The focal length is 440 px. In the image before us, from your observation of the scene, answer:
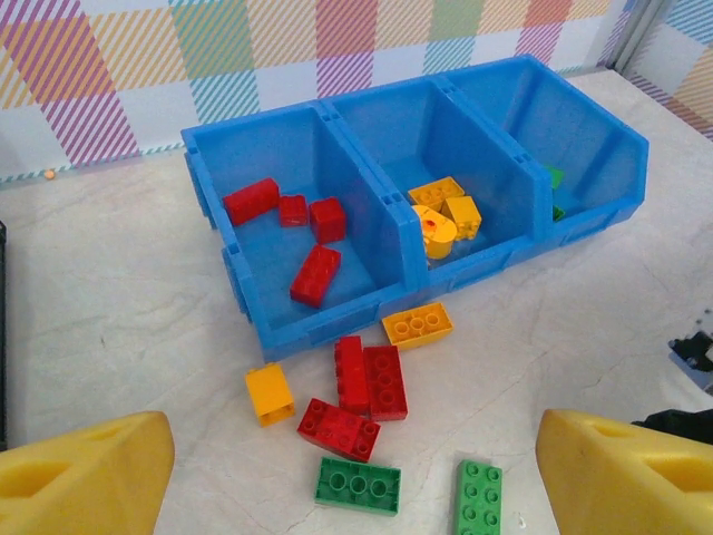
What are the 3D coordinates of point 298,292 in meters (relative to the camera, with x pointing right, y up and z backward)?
(-0.052, -0.023, -0.438)

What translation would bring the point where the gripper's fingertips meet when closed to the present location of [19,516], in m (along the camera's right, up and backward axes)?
(-0.043, 0.004, 0.037)

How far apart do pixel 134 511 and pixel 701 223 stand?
27.49 inches

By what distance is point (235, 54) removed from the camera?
21.95 inches

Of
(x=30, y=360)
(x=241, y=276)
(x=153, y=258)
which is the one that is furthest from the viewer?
(x=153, y=258)

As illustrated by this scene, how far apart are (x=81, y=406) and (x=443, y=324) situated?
1.111 ft

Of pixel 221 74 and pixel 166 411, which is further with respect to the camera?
pixel 221 74

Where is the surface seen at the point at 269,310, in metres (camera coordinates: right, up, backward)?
(-0.083, -0.042, -0.446)

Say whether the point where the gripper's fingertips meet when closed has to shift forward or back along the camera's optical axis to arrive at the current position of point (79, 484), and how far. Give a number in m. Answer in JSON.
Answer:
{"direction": "back", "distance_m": 0.029}

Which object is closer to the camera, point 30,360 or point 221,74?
point 30,360

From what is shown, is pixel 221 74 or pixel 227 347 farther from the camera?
pixel 221 74

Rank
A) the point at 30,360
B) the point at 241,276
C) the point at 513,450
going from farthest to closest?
the point at 30,360
the point at 513,450
the point at 241,276

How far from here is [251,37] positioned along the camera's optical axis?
0.55 metres

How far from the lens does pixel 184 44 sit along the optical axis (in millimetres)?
525

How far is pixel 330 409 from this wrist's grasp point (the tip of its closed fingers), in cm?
29.0

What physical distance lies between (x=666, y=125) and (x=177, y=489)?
2.753 feet

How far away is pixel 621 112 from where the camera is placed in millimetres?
711

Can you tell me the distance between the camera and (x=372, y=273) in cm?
46.7

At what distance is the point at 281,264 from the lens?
48.2 centimetres

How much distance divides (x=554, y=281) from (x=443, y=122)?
22.6 centimetres

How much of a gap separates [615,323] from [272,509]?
0.39m

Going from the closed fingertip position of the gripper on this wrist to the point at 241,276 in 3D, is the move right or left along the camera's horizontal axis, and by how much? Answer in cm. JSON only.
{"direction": "left", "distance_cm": 8.6}

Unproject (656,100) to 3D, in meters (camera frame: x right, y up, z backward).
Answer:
(0.521, 0.286, -0.735)

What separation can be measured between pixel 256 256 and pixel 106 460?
0.42 meters

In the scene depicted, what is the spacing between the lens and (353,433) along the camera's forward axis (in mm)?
360

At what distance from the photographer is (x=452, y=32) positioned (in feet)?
2.16

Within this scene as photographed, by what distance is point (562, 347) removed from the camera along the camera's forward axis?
0.44 metres
